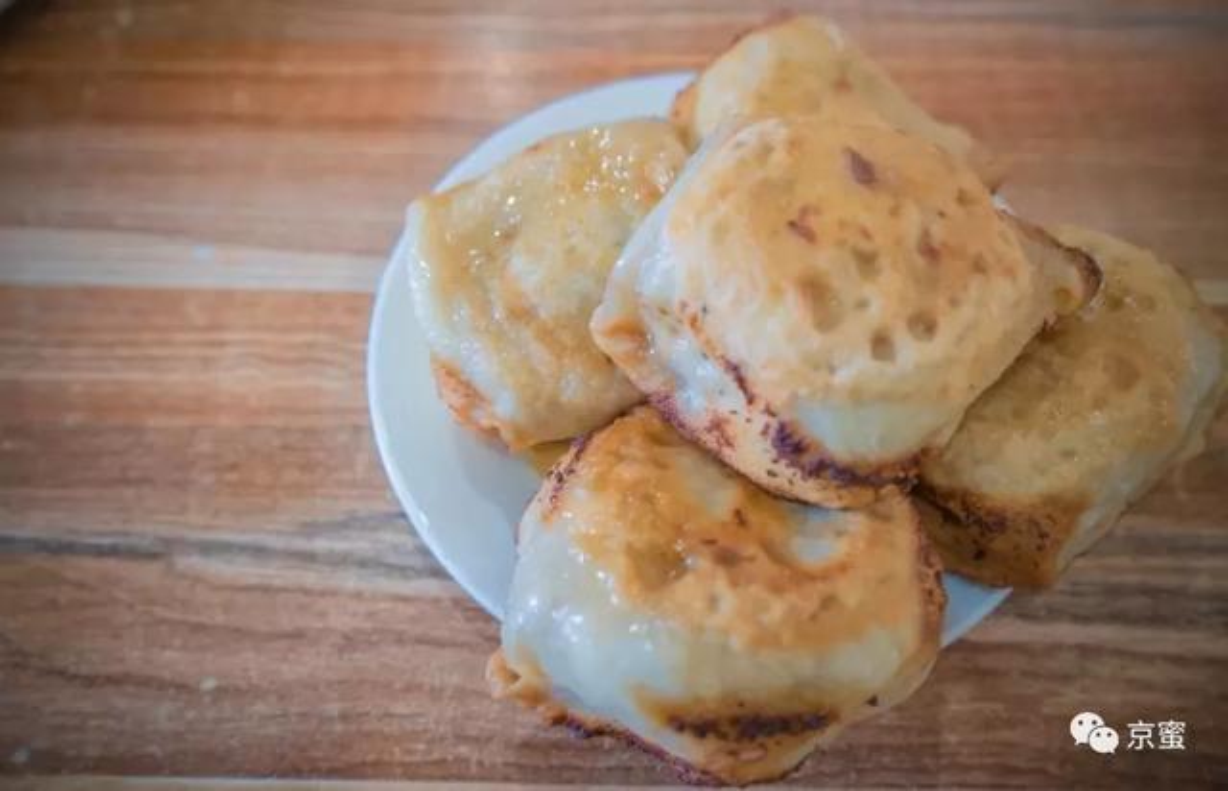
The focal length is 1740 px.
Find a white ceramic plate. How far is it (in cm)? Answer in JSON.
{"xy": [465, 465], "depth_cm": 44.9}
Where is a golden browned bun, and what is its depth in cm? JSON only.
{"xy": [829, 304], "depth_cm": 37.1}
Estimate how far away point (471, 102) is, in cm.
58.8
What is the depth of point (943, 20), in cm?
60.0
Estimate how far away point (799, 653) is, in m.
0.371
